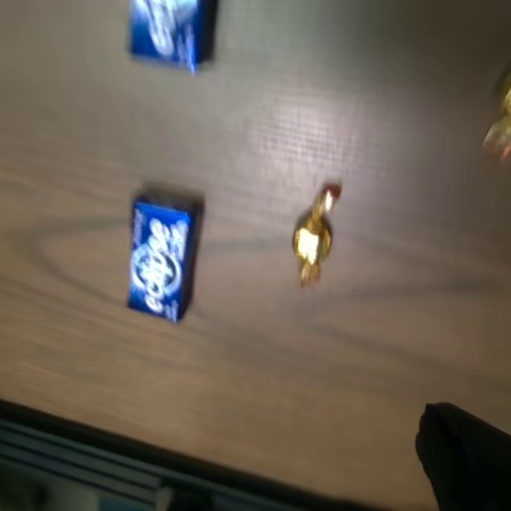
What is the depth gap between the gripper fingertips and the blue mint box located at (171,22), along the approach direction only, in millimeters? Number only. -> 167
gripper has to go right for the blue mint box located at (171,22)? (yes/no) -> no
